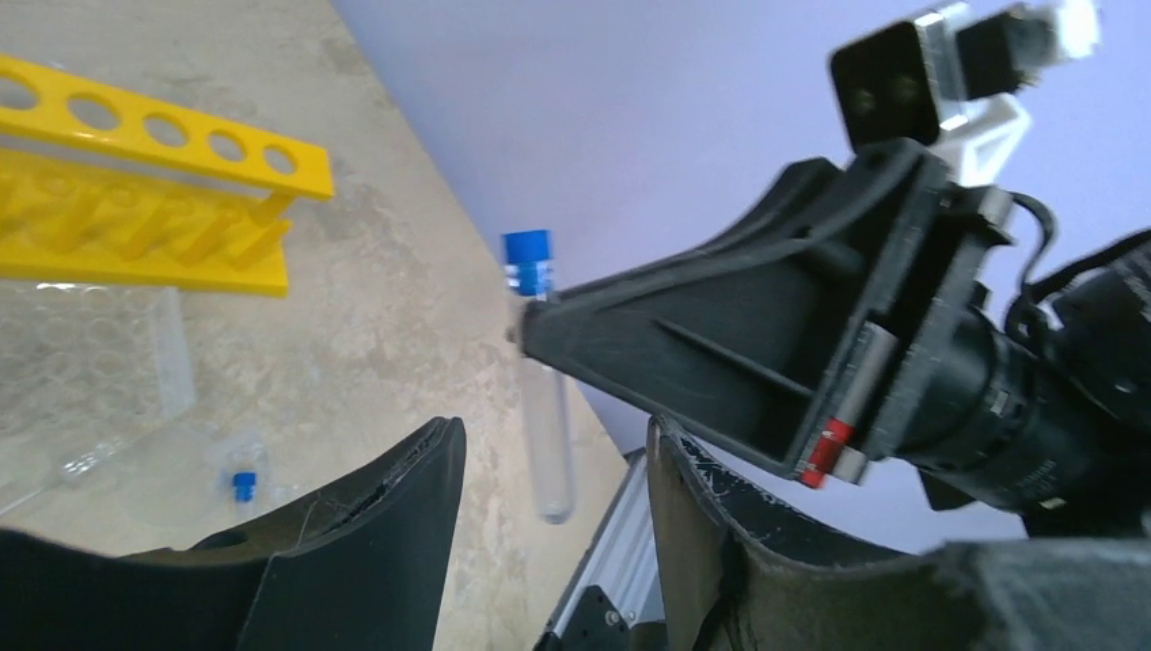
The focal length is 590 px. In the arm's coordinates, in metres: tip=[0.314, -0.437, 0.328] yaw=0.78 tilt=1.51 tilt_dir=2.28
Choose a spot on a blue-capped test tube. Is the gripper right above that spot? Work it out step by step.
Blue-capped test tube: pixel (525, 244)
Spot straight below the gripper: (139, 607)
Error right in the image ≈ -0.022 m (measured parallel to the ground, though from here the point appears right of the landing spot)
Error up in the image ≈ 0.042 m
Image right, in the arm's axes = (cos(yaw), sin(yaw)) = (cos(0.78), sin(0.78)) = (0.711, 0.703)
Image up, in the arm's axes = (-sin(yaw), cos(yaw)) = (-0.703, 0.711)
Move = error right * image right + error up * image up = -0.022 * (0.711, 0.703) + 0.042 * (-0.703, 0.711) = (-0.045, 0.014) m
Goal = tip + move = (0.314, -0.437) + (-0.045, 0.014) = (0.269, -0.423) m
Distance to move = sqrt((-0.045)^2 + 0.014^2) = 0.047 m
Lined up (within 0.02 m)? 0.047 >= 0.02, so no
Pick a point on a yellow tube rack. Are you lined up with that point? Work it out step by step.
Yellow tube rack: pixel (133, 229)
Spot straight below the gripper: (139, 607)
Error right in the image ≈ -0.093 m
Error up in the image ≈ 0.203 m
Image right, in the arm's axes = (cos(yaw), sin(yaw)) = (cos(0.78), sin(0.78)) = (0.711, 0.703)
Image up, in the arm's axes = (-sin(yaw), cos(yaw)) = (-0.703, 0.711)
Move = error right * image right + error up * image up = -0.093 * (0.711, 0.703) + 0.203 * (-0.703, 0.711) = (-0.209, 0.079) m
Goal = tip + move = (0.314, -0.437) + (-0.209, 0.079) = (0.105, -0.358) m
Distance to move = sqrt((-0.209)^2 + 0.079^2) = 0.223 m
Lined up (within 0.02 m)? 0.223 >= 0.02, so no
